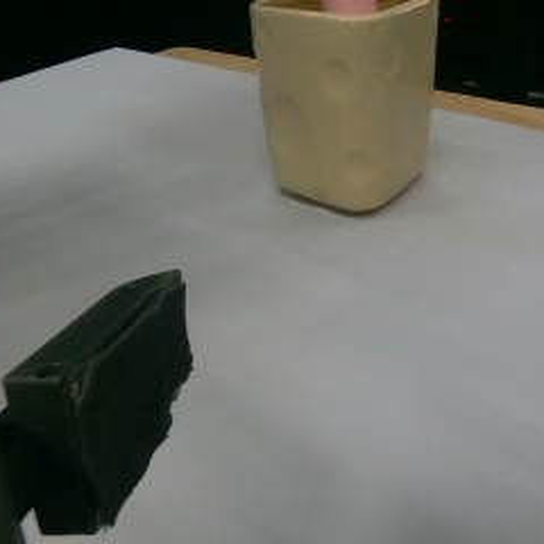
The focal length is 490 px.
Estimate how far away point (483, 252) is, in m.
0.264
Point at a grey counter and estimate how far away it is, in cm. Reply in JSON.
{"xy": [375, 318], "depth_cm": 22.9}
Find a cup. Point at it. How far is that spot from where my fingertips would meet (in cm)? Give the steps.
Where the fingertips would meet: pixel (382, 300), depth ~ 11.2 cm
Cup: pixel (345, 103), depth ~ 24.8 cm
Ahead = object depth - fingertip depth = 24.8 - 11.2 = 13.6 cm
Right of the fingertips ~ -0.8 cm
Down from the fingertips ~ -9.1 cm
Straight-line distance = sqrt(ahead**2 + right**2 + down**2) = sqrt(13.6**2 + (-0.8)**2 + (-9.1)**2) = 16.4 cm
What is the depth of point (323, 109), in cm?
25.6
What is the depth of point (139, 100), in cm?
46.9
